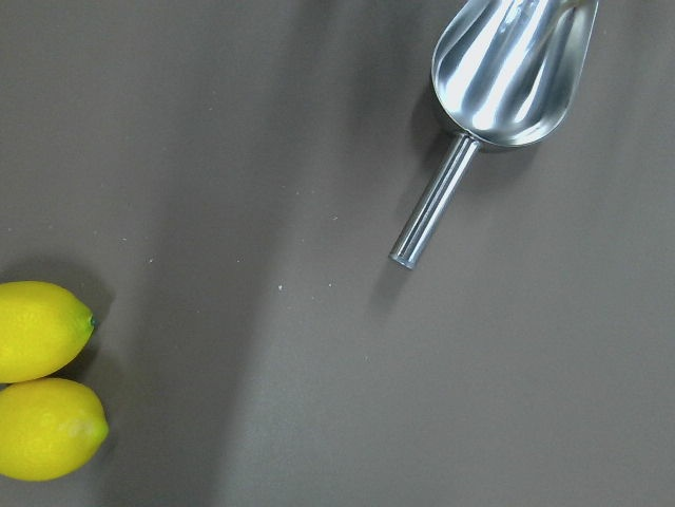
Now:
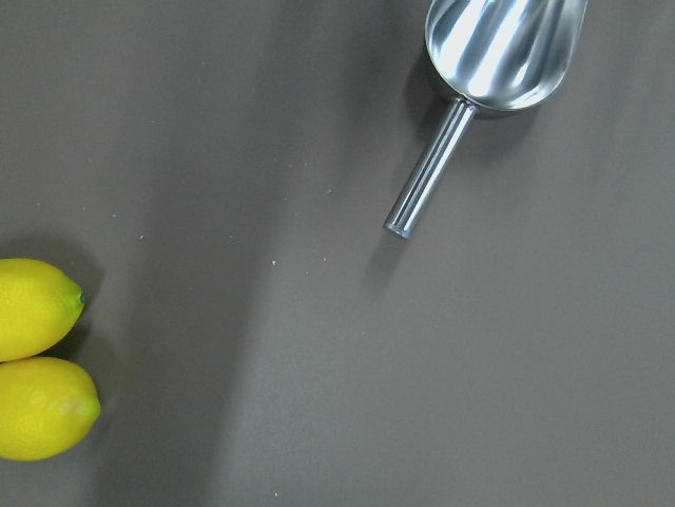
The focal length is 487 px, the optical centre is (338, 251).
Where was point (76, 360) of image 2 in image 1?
[84, 381]
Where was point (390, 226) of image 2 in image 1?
[395, 257]
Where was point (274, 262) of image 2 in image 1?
[280, 287]
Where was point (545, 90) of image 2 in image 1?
[547, 126]
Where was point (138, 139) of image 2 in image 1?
[149, 165]
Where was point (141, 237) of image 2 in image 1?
[151, 260]
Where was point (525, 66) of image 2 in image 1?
[528, 100]
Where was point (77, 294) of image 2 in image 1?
[87, 317]
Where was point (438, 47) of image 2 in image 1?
[443, 82]
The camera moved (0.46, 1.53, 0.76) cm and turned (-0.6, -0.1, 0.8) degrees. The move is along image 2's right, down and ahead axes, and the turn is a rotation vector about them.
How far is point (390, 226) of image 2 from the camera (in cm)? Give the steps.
In image 1: (395, 257)
Lens distortion: small
With the camera's turn undone = (395, 257) rotated by (0.6, 0.1, -0.8) degrees = (396, 251)
Shift in y = 251 − 226 = 25 px
Pixels from centre = 251 − 251 = 0 px
Depth = (focal length × move down − pixels from centre × move ahead) / shift = (487 × 1.53 − 0 × 0.76) / 25 = (745.11 − 0) / 25 = 745.11 / 25 = 29.8 cm
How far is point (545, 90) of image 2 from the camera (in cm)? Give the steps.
In image 1: (547, 126)
Lens distortion: small
With the camera's turn undone = (547, 126) rotated by (0.6, 0.1, -0.8) degrees = (547, 118)
Shift in y = 118 − 90 = 28 px
Pixels from centre = 118 − 251 = -133 px
Depth = (focal length × move down − pixels from centre × move ahead) / shift = (487 × 1.53 − (-133) × 0.76) / 28 = (745.11 − (-101.08)) / 28 = 846.19 / 28 = 30.2 cm
